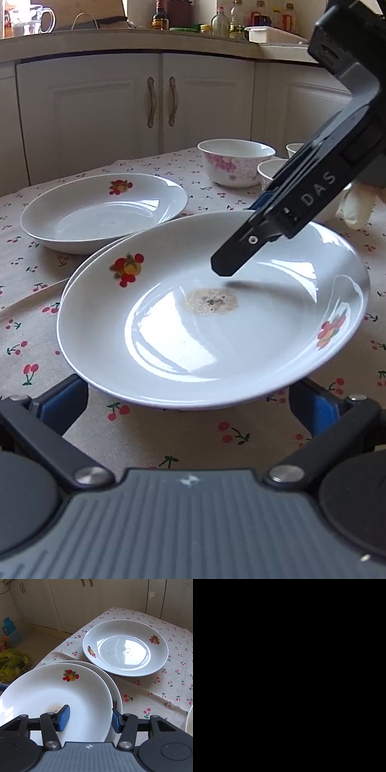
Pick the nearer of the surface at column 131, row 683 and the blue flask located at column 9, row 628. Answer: surface at column 131, row 683
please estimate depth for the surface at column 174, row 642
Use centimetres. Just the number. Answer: 28.7
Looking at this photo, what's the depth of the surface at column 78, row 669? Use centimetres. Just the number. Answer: 17.5
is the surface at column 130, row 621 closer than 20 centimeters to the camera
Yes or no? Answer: No.
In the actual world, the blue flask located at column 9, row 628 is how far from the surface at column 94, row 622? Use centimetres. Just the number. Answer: 135.3
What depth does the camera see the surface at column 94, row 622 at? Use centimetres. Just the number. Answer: 36.1
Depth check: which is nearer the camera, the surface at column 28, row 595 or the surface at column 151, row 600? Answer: surface at column 151, row 600
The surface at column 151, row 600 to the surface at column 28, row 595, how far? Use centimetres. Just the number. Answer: 117.3
